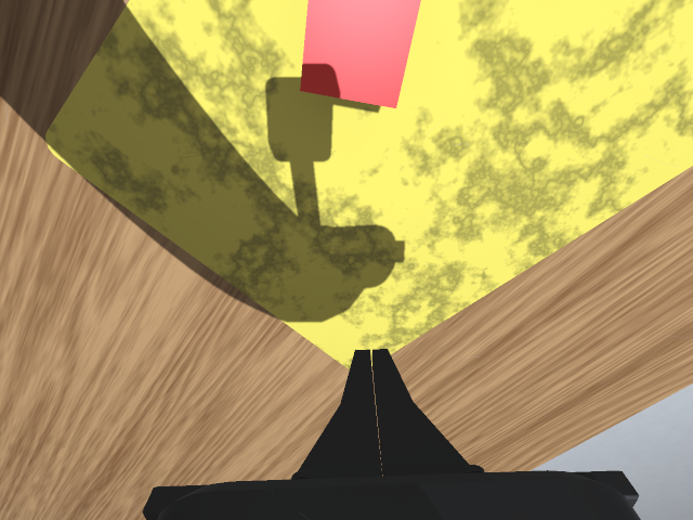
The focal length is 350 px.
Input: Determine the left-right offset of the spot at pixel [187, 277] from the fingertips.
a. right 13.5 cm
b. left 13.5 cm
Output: b.
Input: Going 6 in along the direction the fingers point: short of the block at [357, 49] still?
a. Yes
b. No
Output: b.
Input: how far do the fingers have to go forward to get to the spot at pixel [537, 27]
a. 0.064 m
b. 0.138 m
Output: b.
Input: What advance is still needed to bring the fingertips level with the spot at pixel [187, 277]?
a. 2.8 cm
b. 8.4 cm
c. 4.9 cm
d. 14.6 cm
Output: d.
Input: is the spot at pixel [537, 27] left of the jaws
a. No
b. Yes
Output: a.
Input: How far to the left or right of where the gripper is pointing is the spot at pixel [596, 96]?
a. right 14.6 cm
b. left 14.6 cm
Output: a.
